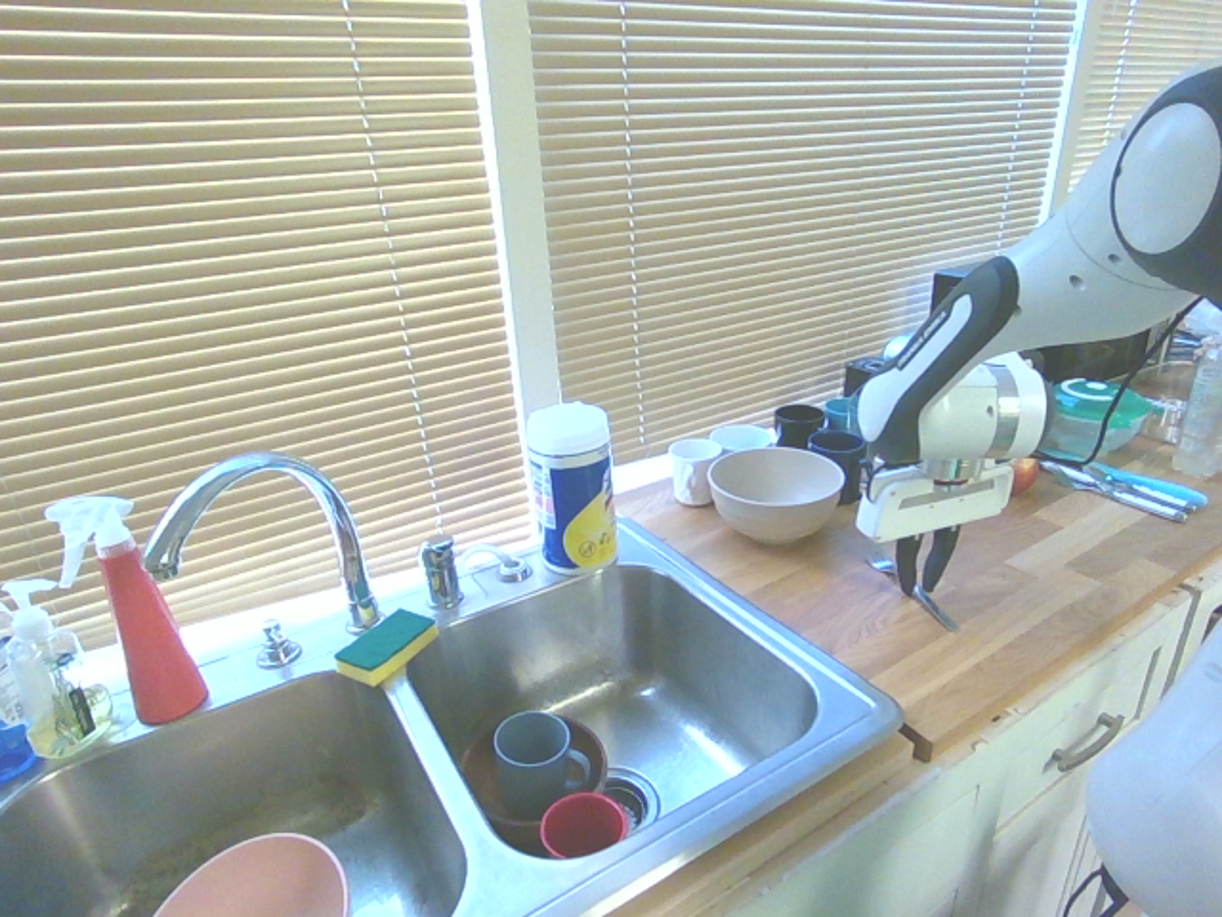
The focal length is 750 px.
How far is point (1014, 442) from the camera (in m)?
0.710
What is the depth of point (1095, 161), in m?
0.496
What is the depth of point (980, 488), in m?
0.884
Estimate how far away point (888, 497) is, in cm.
83.3
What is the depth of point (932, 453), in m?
0.723
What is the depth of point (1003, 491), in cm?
89.6
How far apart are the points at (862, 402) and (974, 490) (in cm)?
24.4
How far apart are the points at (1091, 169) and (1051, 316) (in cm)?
10.0
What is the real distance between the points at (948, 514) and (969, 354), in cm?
33.0
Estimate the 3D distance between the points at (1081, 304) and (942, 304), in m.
0.114
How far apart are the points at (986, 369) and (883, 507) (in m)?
0.188
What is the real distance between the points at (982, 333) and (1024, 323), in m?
0.030
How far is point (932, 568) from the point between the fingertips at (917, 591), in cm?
3.4
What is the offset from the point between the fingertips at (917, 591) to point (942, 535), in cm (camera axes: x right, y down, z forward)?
1.7, -7.2, -3.2
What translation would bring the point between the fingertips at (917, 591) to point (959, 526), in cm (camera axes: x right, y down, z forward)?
3.6, -8.4, -3.6
